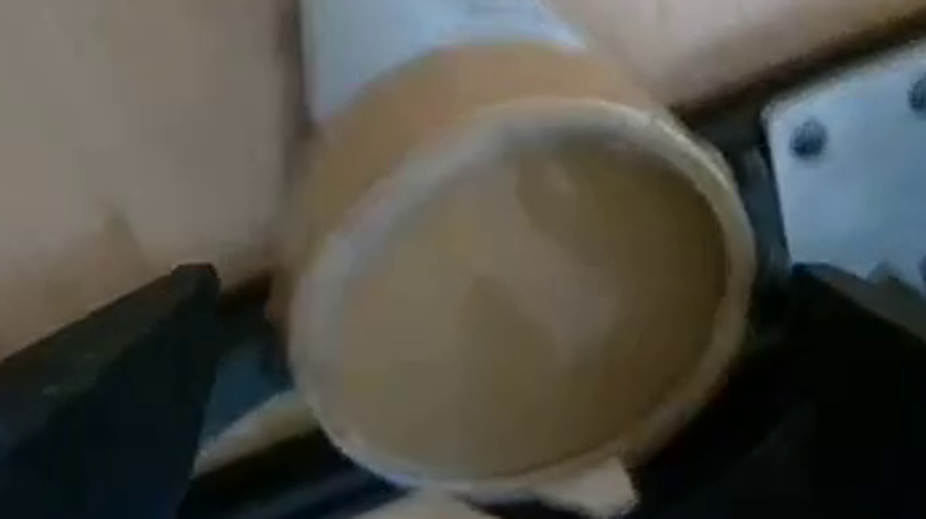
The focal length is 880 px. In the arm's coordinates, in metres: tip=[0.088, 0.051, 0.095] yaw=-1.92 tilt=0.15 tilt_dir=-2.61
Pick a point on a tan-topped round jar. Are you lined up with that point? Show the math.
Tan-topped round jar: at (493, 279)
Where the gripper would land: (513, 310)
Gap right in the picture ≈ -0.003 m
Gap up in the picture ≈ 0.004 m
Picture right, in the arm's axes = (cos(yaw), sin(yaw)) = (cos(-1.92), sin(-1.92)) = (-0.342, -0.940)
Picture up, in the arm's axes = (-sin(yaw), cos(yaw)) = (0.940, -0.342)
Move = gap right · picture right + gap up · picture up = -0.003 · (-0.342, -0.940) + 0.004 · (0.940, -0.342) = (0.005, 0.001) m
New position = tip + move = (0.088, 0.051) + (0.005, 0.001) = (0.093, 0.052) m
Distance to move = √(0.005² + 0.001²) = 0.005 m
Lined up (within 0.02 m)? 0.005 < 0.02, so yes
